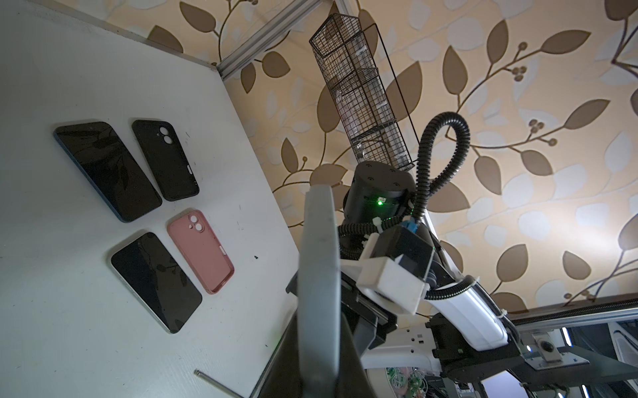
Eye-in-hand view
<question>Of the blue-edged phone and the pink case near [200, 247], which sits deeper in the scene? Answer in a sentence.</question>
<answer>Of the pair the blue-edged phone and the pink case near [200, 247], the one farther out is the pink case.</answer>
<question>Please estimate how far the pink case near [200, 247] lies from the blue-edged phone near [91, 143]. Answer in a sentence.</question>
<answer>The actual distance between the pink case near [200, 247] and the blue-edged phone near [91, 143] is close to 22.4cm.</answer>
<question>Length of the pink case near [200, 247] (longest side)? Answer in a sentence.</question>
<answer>The true length of the pink case near [200, 247], not its pixel size, is 15.1cm.</answer>
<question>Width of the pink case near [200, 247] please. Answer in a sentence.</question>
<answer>The real-world width of the pink case near [200, 247] is close to 7.1cm.</answer>
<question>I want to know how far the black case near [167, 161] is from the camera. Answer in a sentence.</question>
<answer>Looking through the camera, the black case near [167, 161] is about 43.1cm away.</answer>
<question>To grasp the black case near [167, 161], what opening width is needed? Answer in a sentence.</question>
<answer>The black case near [167, 161] is approximately 7.4cm in width.</answer>
